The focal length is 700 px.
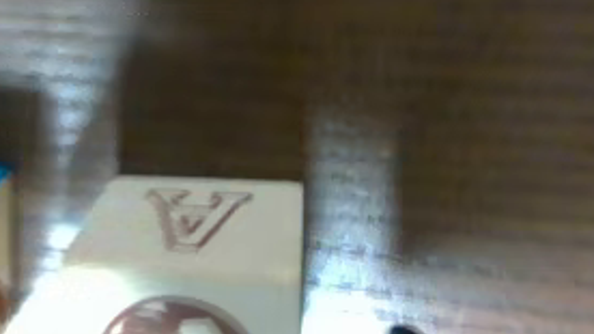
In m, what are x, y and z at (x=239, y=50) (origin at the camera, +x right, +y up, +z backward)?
(-0.009, 0.017, -0.104)

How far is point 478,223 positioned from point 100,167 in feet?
0.19

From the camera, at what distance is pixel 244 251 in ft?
0.29

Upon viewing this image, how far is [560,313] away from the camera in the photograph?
0.384ft

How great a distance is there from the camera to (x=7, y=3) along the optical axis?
4.00 inches

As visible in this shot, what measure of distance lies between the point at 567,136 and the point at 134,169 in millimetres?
64

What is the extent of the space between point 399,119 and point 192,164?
0.105 feet

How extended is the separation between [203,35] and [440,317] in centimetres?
5.8

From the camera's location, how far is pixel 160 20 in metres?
0.10

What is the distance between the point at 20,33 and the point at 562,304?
0.09 metres

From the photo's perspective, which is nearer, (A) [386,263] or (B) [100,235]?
(B) [100,235]

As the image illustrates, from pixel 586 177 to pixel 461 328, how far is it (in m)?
0.03

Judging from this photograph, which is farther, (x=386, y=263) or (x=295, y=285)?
(x=386, y=263)

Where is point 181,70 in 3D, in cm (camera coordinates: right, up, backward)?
(-1.8, 1.5, -10.5)

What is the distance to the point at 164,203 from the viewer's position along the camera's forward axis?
10.1cm

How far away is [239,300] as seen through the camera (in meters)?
0.08

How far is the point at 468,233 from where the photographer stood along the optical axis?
4.45 inches

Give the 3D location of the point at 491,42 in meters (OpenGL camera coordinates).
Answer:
(0.026, 0.017, -0.103)

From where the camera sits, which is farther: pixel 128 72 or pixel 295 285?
pixel 128 72

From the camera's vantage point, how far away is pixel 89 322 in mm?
84

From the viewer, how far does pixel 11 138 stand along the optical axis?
0.11 m
